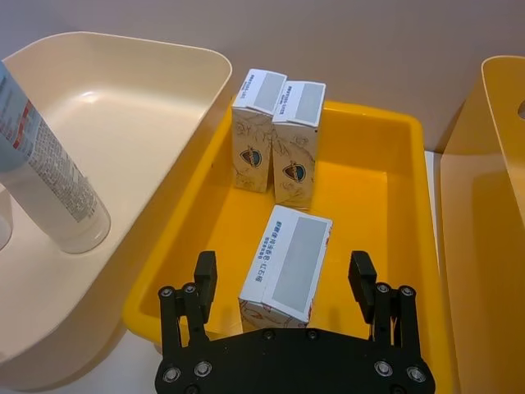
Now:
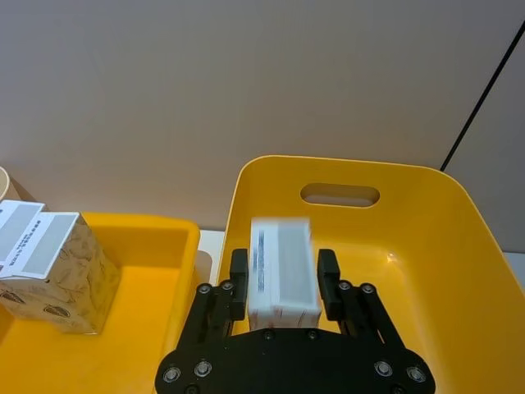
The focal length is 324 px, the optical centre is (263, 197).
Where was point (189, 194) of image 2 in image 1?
[389, 100]
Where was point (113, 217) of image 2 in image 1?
[334, 104]
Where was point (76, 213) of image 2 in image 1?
[323, 84]
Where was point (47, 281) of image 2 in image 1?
[316, 130]
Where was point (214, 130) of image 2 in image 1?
[457, 21]
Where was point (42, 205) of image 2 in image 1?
[285, 76]
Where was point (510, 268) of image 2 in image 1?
out of view
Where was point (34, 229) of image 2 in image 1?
[288, 91]
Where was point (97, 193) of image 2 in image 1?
hidden
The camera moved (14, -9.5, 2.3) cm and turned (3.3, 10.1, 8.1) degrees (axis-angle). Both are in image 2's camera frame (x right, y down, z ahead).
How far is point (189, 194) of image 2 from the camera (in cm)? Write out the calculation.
In image 1: (389, 100)
Lens distortion: small
Without the rotation = (389, 100) rotated by (-3.3, -10.1, -8.1) degrees = (313, 112)
Shift in x = 313 − 189 = 124 px
Pixels from centre = 313 − 263 = 50 px
Depth = (focal length × move right − pixels from centre × move ahead) / shift = (324 × 14 − 50 × 2.3) / 124 = (4536 − 115) / 124 = 4421 / 124 = 35.7 cm
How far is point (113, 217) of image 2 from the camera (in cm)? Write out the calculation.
In image 1: (334, 104)
Lens distortion: small
Without the rotation = (334, 104) rotated by (-3.3, -10.1, -8.1) degrees = (263, 121)
Shift in x = 263 − 113 = 150 px
Pixels from centre = 263 − 263 = 0 px
Depth = (focal length × move right − pixels from centre × move ahead) / shift = (324 × 14 − 0 × 2.3) / 150 = (4536 − 0) / 150 = 4536 / 150 = 30.2 cm
